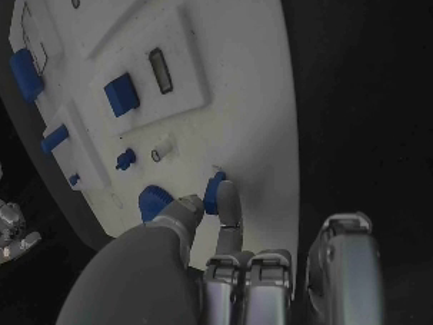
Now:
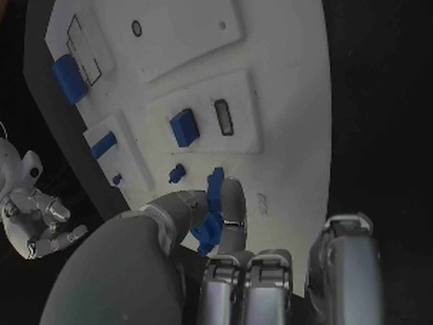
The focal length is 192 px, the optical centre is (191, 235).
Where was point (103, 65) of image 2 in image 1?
[50, 49]
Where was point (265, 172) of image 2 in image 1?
[216, 134]
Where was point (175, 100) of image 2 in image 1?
[112, 68]
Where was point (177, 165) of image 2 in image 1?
[127, 149]
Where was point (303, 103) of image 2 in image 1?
[250, 29]
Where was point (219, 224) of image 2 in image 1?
hidden
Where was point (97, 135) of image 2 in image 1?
[51, 129]
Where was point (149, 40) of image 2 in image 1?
[86, 9]
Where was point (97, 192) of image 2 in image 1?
[66, 201]
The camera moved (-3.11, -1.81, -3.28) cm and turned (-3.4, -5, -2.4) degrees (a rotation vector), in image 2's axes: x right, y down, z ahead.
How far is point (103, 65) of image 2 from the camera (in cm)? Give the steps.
Match in image 1: (50, 49)
Lens distortion: too large to triangulate
Depth: about 16.4 cm
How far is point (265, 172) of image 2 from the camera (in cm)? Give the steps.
Match in image 1: (216, 134)
Lens distortion: too large to triangulate
Depth: about 14.7 cm
